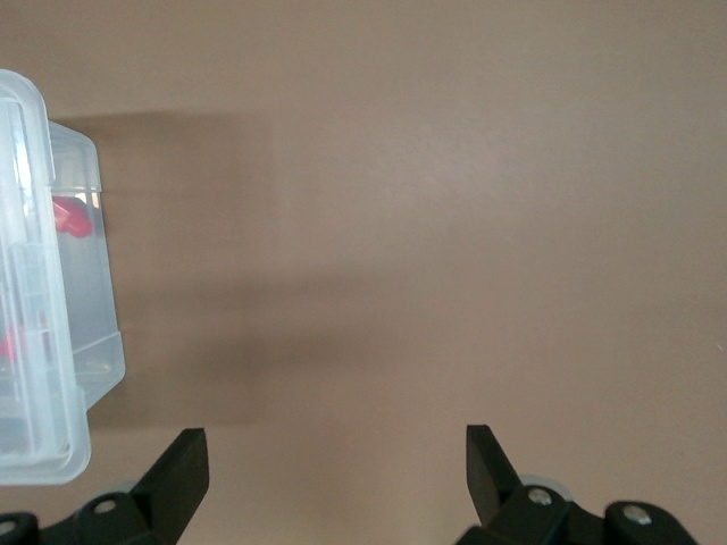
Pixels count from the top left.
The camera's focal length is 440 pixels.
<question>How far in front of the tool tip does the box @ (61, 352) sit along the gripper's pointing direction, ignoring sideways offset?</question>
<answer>Still 26.5cm.</answer>
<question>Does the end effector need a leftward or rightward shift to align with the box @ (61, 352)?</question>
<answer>From what I can see, left.</answer>
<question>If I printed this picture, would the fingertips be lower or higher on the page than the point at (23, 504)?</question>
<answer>In the picture, the fingertips appear higher than the point at (23, 504).</answer>
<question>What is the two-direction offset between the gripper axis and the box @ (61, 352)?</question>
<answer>The gripper should go 28.8cm to the left and 4.8cm down.</answer>
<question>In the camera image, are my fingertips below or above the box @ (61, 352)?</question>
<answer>The fingertips appear below the box @ (61, 352) in the camera image.</answer>
